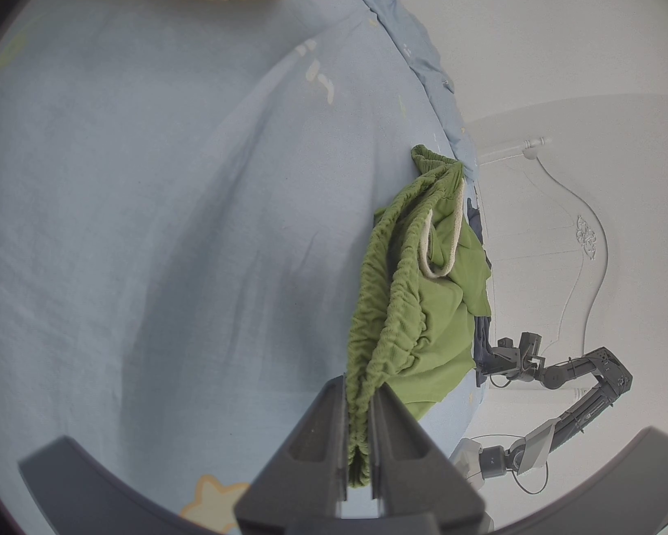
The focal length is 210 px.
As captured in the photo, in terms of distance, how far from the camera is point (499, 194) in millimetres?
947

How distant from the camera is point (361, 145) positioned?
0.157 m

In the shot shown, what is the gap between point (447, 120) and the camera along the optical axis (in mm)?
553

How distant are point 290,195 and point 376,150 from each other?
0.389ft

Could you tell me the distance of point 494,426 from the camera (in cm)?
61.1

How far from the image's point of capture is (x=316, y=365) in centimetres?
10.2

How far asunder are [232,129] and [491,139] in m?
1.807

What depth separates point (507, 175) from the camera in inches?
36.88

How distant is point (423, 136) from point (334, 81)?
26.6 cm

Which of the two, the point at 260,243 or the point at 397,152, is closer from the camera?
the point at 260,243

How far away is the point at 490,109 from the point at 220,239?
6.770ft

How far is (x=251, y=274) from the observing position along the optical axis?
0.084m

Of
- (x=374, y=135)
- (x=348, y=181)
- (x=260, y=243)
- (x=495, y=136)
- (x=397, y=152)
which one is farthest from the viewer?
(x=495, y=136)

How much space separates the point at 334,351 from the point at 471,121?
2.066 m

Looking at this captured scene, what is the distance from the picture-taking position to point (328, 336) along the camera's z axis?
0.366 ft

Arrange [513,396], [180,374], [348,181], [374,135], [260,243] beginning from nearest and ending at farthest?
[180,374] < [260,243] < [348,181] < [374,135] < [513,396]

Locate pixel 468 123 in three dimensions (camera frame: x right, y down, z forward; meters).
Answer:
(1.082, -1.208, 1.331)

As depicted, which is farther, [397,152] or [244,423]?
[397,152]

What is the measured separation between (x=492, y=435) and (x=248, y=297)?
3.725ft

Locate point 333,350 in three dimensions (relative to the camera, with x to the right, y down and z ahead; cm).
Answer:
(-0.1, 4.6, 11.2)

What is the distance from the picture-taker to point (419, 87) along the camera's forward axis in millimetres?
416

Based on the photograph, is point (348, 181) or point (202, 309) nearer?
point (202, 309)

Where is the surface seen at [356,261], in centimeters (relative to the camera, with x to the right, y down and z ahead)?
(1.4, -0.4, 13.7)
